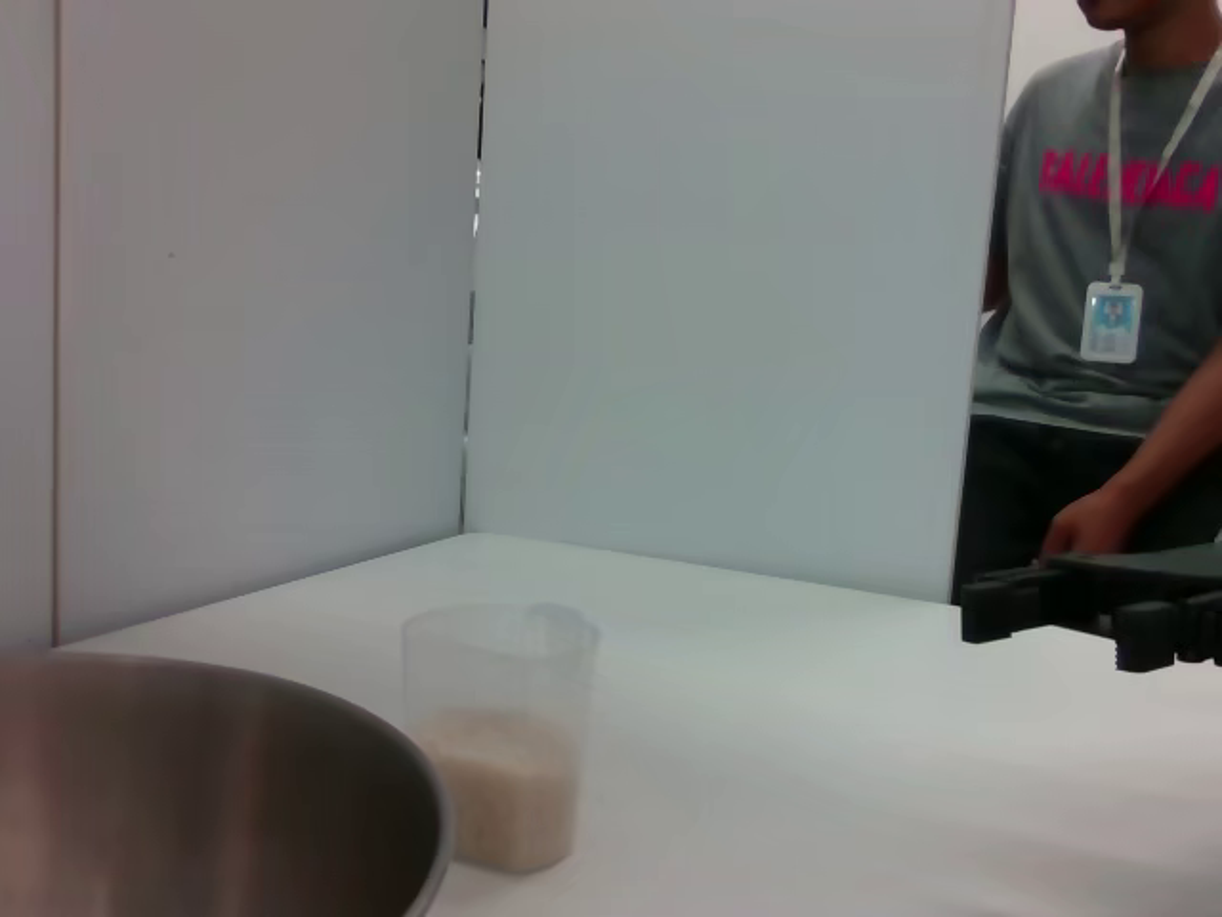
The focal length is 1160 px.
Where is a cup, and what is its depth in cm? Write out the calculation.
Pixel: (493, 673)
Edge pixels: (500, 606), (500, 870)
Apparent size = 870 - 606 = 264 px
Actual size ~ 9.2 cm
Distance from the camera = focal length * actual size / apparent size = 1160 * 9.2 / 264 = 40.4 cm
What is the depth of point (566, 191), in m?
0.90
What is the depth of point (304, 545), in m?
0.78
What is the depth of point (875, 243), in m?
0.81
